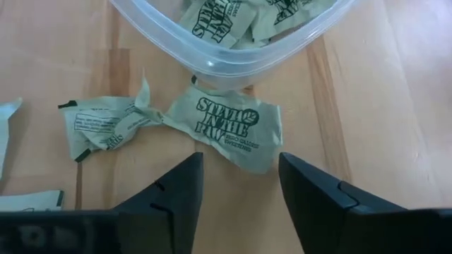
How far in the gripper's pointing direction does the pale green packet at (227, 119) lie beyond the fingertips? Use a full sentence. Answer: Counting only the direction the gripper points, the pale green packet at (227, 119) is ahead of the jaw tips by 1 centimetre.
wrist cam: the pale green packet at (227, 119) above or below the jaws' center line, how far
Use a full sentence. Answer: In the gripper frame, the vertical correction needed to align with the pale green packet at (227, 119) is 2 centimetres up.
